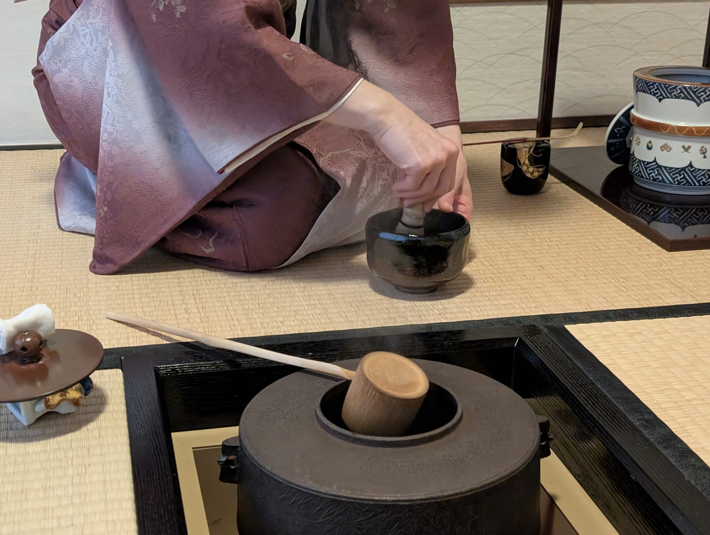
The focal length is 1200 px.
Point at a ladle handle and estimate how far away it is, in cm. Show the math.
Location: (233, 346)
Edge pixels: (106, 314), (353, 376)
Span in the image = sqrt((353 - 106)^2 + (376 - 314)^2) = 255 px
Actual span: about 25.1 cm
Depth = focal length * actual span / span in the image = 1200 * 25.1 / 255 = 118.1 cm
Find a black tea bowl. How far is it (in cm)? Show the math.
Location: (417, 251)
Edge pixels: (367, 252), (468, 249)
Span in the image = sqrt((468 - 367)^2 + (252 - 249)^2) = 101 px
Actual span: about 11.5 cm
Depth = focal length * actual span / span in the image = 1200 * 11.5 / 101 = 136.6 cm
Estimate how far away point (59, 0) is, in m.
1.517
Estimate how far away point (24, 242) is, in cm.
157.9
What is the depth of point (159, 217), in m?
1.437
